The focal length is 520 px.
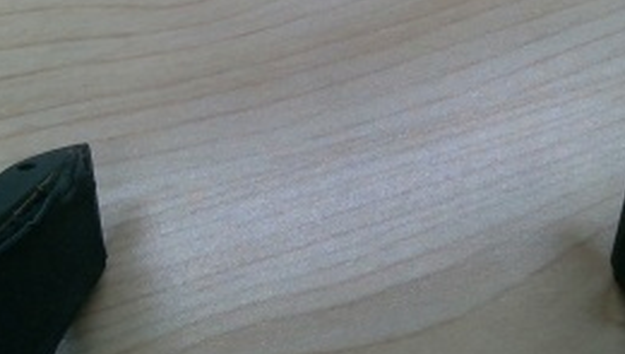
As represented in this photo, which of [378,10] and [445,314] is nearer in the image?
[445,314]

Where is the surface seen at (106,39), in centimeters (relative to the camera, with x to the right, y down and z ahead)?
(-4.6, -3.1, 11.6)

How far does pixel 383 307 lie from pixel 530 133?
4.7 cm

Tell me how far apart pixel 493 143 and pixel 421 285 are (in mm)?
33

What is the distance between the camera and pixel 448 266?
98mm

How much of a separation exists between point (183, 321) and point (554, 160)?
0.258ft

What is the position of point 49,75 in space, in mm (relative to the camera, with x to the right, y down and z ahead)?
(-58, -22, 112)

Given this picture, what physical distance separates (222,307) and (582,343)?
0.211 feet

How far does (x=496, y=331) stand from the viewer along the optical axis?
0.094 metres

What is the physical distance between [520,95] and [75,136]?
0.094m

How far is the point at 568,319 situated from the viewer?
0.095 m

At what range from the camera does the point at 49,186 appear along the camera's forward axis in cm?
7.2

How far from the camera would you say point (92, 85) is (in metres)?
0.111

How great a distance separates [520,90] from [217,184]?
0.220ft

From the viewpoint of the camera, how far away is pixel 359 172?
105 millimetres

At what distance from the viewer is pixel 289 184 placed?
0.340 ft

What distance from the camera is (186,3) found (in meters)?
0.119

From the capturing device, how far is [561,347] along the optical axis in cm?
9.3

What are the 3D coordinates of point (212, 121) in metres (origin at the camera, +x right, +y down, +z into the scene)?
(-0.021, -0.012, 0.108)
